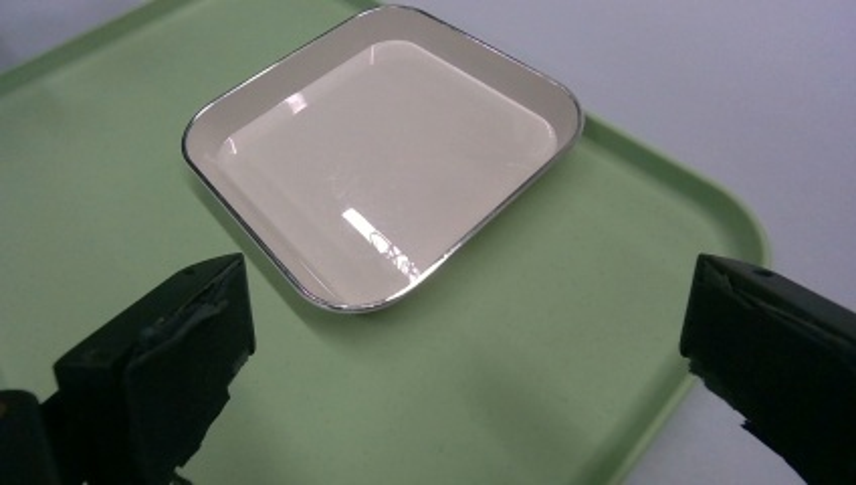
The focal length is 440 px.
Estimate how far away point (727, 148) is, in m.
0.205
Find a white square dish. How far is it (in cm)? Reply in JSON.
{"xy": [372, 146], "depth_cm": 22.1}
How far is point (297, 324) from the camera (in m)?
0.175
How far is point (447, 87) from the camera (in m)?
0.238
